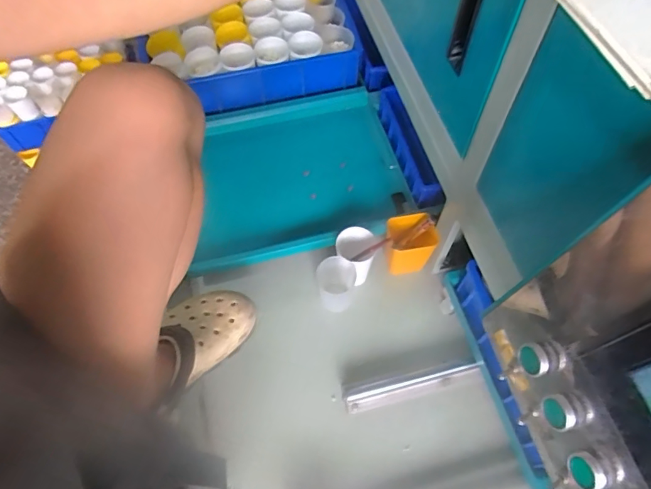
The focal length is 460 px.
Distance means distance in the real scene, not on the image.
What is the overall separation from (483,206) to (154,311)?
0.401 meters

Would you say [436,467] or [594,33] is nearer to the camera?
[594,33]

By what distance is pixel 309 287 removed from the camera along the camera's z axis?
2.541 feet

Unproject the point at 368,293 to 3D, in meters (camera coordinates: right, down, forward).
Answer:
(0.073, 0.083, 0.779)

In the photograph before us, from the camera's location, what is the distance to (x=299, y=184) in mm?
802

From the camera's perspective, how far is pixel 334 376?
721mm

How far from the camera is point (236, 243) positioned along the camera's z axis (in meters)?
0.748

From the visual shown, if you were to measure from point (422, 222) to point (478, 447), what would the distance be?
1.125 feet

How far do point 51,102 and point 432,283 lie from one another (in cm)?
116.4

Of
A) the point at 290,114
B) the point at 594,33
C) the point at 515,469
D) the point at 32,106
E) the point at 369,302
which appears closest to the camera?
the point at 594,33

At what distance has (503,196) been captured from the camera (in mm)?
545

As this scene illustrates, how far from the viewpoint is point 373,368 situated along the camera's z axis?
0.730m

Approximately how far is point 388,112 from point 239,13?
0.349m

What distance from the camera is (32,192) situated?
345 mm

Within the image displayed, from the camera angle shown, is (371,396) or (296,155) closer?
(371,396)

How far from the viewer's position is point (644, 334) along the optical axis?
307 millimetres

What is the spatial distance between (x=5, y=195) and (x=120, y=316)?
5.020 ft

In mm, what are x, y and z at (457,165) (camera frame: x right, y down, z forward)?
(180, -107, 628)

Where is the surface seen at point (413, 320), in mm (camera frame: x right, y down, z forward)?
(146, 126, 765)

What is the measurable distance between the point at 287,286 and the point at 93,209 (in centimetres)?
45.0

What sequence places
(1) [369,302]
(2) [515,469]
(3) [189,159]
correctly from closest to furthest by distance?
(3) [189,159]
(2) [515,469]
(1) [369,302]

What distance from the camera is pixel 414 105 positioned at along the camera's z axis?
0.712m

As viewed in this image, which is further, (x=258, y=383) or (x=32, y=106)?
(x=32, y=106)
